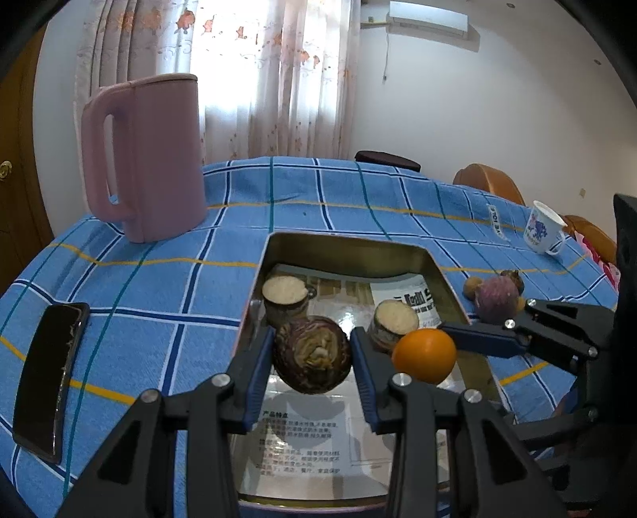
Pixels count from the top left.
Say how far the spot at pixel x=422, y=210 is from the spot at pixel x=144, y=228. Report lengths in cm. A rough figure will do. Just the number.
44

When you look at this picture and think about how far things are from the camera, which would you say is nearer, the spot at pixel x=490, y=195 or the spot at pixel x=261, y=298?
spot at pixel x=261, y=298

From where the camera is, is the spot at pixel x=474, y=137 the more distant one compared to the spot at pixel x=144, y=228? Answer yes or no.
Yes.

